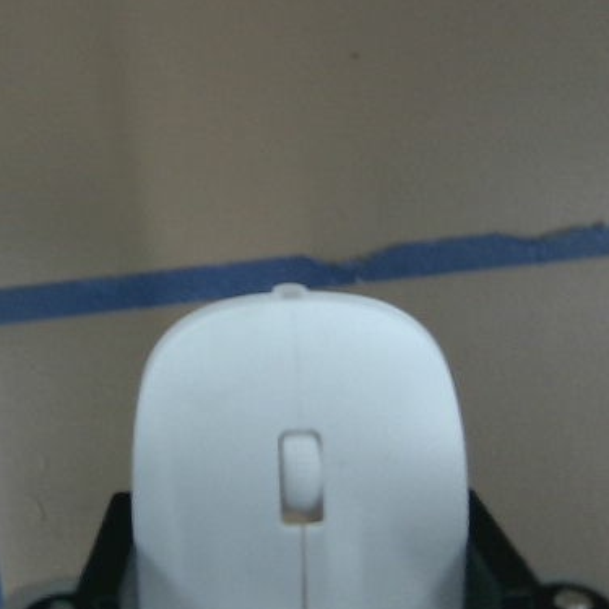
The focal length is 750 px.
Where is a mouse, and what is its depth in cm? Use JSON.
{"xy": [299, 455], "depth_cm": 13.7}
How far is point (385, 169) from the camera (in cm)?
20.3
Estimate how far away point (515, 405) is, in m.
0.216
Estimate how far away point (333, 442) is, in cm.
13.7
